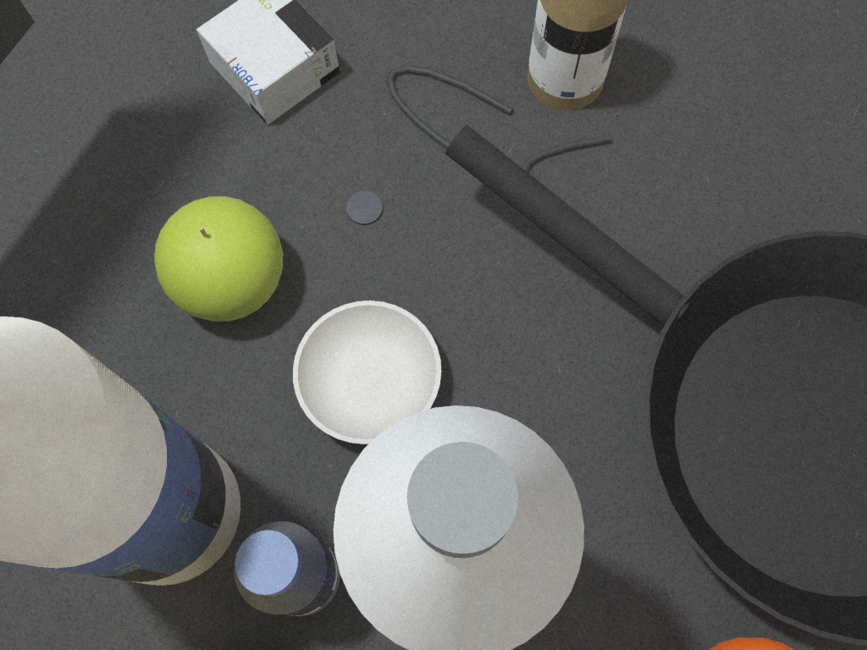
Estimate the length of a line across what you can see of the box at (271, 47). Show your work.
Real size ≈ 7.2 cm
Edge pixels: (227, 80), (312, 18)
Apparent size = √((312 - 227)² + (80 - 18)²) = 105 px
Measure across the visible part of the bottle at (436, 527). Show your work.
Real size ≈ 8.6 cm
Edge pixels: (334, 527), (583, 527)
Apparent size = 583 - 334 = 249 px
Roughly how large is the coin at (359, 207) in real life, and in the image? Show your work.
Real size ≈ 2.4 cm
Edge pixels: (346, 207), (382, 207)
Apparent size = 382 - 346 = 36 px
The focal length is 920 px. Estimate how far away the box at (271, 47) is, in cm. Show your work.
Distance = focal length · real size / apparent size = 920 · 7.2 / 105 = 63.1 cm
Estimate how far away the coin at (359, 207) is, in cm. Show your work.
Distance = focal length · real size / apparent size = 920 · 2.4 / 36 = 61.3 cm
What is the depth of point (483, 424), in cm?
31.4
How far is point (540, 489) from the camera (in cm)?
29.5
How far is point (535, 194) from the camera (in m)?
0.55
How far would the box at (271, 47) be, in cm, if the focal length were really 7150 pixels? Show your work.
Distance = focal length · real size / apparent size = 7150 · 7.2 / 105 = 490.3 cm
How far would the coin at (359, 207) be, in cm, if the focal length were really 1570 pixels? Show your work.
Distance = focal length · real size / apparent size = 1570 · 2.4 / 36 = 104.7 cm
